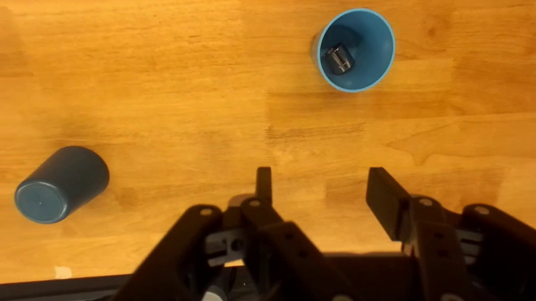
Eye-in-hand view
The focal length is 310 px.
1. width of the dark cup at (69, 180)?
0.07 meters
